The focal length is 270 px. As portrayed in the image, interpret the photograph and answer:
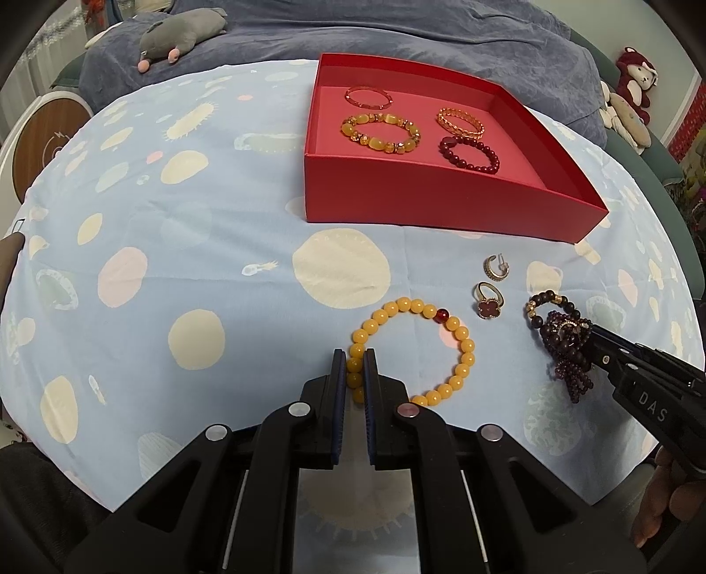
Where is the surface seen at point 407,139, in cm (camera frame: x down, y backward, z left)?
(-12.7, -20.7, -4.7)

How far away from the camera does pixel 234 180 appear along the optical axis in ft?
0.568

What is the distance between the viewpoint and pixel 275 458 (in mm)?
56

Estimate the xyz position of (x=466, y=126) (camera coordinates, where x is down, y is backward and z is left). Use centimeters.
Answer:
(-18.4, -25.3, -13.0)

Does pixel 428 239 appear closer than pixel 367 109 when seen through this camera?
Yes

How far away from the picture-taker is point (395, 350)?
0.130 m

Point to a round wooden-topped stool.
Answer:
(39, 146)

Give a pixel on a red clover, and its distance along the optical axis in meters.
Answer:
(485, 300), 0.140 meters

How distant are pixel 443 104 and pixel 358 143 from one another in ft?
0.564

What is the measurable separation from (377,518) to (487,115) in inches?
16.75

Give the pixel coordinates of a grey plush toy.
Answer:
[176, 37]

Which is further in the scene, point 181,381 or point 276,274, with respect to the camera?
point 276,274

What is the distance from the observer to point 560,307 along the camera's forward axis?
0.153 meters

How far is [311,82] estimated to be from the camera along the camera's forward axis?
273 mm

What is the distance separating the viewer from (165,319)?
0.123 metres

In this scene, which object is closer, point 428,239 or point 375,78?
point 428,239

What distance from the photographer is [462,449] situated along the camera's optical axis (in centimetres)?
6.4

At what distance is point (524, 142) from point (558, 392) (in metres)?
0.269

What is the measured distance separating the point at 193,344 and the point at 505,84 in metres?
1.077

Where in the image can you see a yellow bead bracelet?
[459,335]

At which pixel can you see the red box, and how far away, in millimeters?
(441, 203), 148 millimeters

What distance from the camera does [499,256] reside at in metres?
0.165

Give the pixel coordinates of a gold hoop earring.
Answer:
(496, 267)
